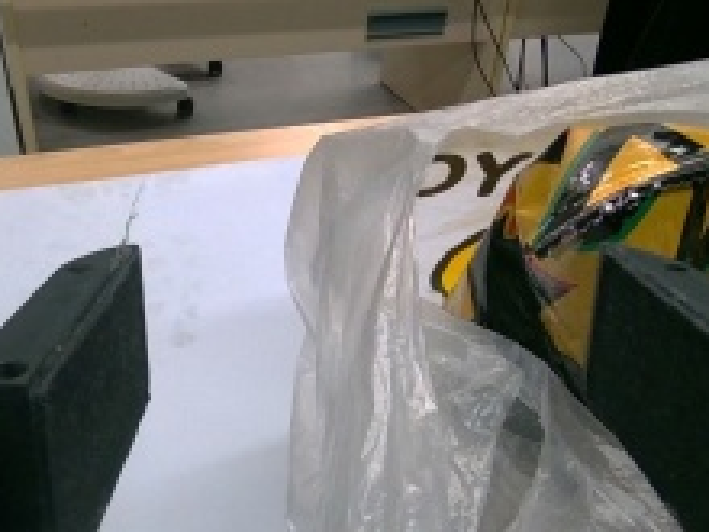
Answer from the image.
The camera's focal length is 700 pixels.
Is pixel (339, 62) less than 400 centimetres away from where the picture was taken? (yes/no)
Yes
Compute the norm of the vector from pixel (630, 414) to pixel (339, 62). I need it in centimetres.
236.4 centimetres
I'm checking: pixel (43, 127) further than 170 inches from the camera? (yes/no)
No
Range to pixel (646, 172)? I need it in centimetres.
14.8 centimetres
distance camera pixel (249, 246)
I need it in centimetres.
42.6 centimetres
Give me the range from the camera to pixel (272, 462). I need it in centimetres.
29.4 centimetres
